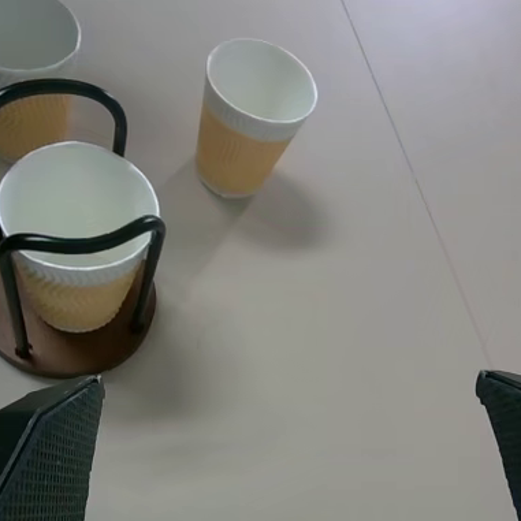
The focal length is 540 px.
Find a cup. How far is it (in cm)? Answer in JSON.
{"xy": [261, 93], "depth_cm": 36.7}
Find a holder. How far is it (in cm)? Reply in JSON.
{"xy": [62, 353], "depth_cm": 30.7}
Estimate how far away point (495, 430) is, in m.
0.100
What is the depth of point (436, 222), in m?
0.450
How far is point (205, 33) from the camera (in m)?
0.457
